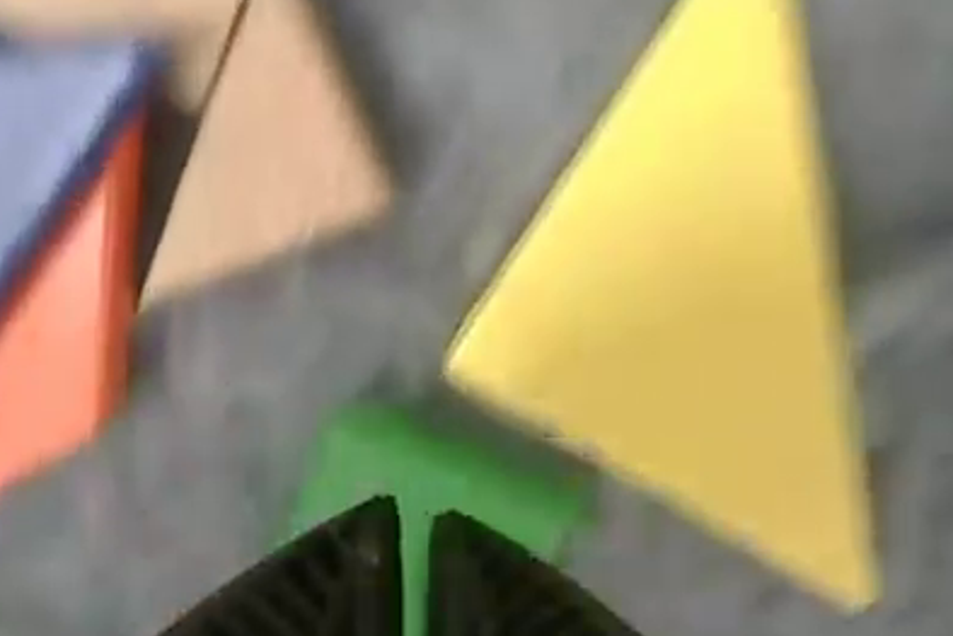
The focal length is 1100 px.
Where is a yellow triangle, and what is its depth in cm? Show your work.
Pixel: (656, 325)
Edge pixels: (492, 287), (827, 241)
Span in the image = sqrt((827 - 492)**2 + (287 - 241)**2) = 338 px
Actual span ~ 4.2 cm
Distance = focal length * actual span / span in the image = 1100 * 4.2 / 338 = 13.7 cm
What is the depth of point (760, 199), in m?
0.13
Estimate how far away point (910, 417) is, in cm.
15.0
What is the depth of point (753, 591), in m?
0.16
